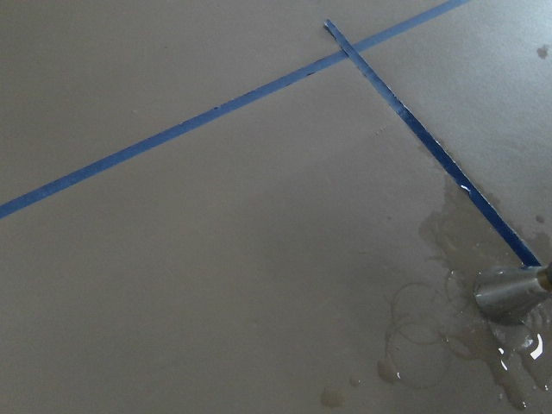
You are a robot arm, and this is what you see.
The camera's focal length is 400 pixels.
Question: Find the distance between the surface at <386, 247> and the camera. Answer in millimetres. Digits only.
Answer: 294

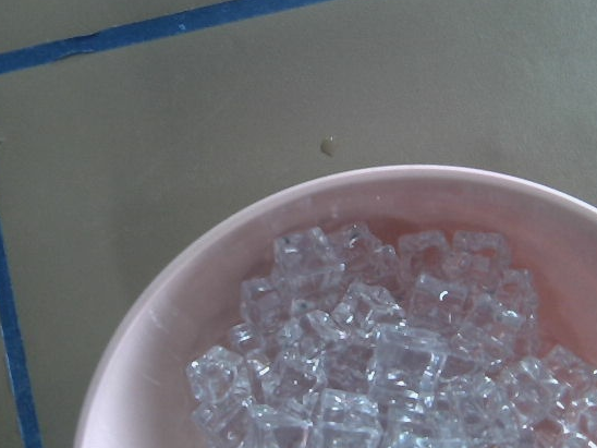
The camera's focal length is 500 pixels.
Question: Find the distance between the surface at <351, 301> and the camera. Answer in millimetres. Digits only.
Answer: 201

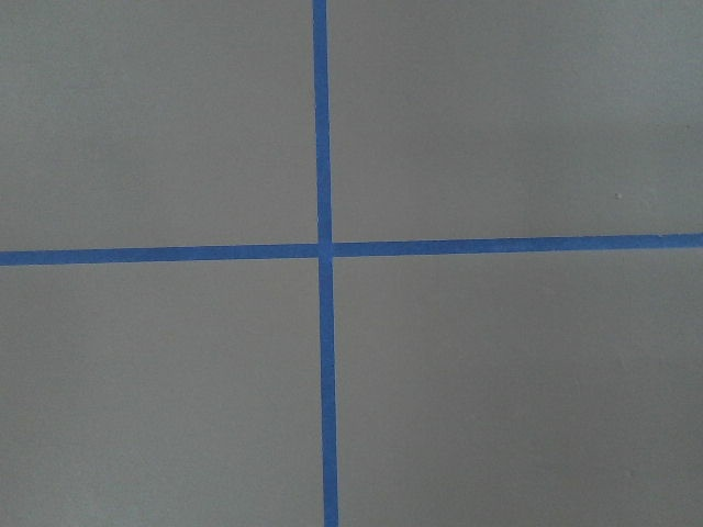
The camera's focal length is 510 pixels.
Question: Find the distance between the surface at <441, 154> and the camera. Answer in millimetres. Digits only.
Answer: 361

